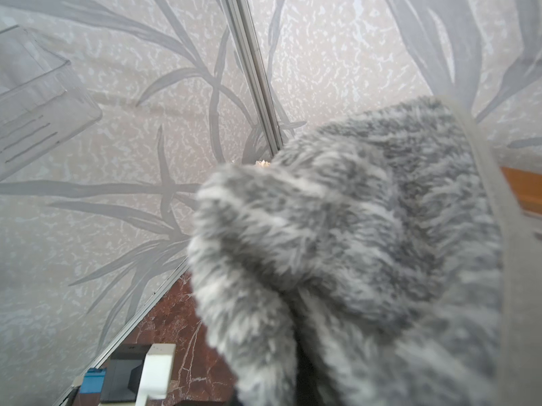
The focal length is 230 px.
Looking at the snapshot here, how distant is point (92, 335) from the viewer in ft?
1.514

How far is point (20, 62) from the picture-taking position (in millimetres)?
278

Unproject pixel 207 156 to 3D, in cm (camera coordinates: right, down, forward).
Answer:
(-14.1, -9.6, 51.4)

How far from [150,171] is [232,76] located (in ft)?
0.814

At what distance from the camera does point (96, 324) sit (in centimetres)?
45.9

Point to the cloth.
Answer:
(360, 247)

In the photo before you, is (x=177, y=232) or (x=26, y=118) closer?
(x=26, y=118)

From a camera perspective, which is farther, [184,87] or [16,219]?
[184,87]

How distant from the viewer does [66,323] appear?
1.380 feet

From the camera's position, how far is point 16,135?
11.68 inches

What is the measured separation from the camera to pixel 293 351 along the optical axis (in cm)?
7.3

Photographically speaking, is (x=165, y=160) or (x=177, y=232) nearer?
(x=165, y=160)

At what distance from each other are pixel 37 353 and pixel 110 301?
11.9cm

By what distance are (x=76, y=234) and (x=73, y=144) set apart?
0.455ft

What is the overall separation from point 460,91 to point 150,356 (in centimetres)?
45.6

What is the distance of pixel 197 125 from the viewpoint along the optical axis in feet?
1.546

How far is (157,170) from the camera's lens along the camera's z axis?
1.450ft

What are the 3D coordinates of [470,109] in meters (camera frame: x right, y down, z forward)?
(0.280, -0.122, 0.316)
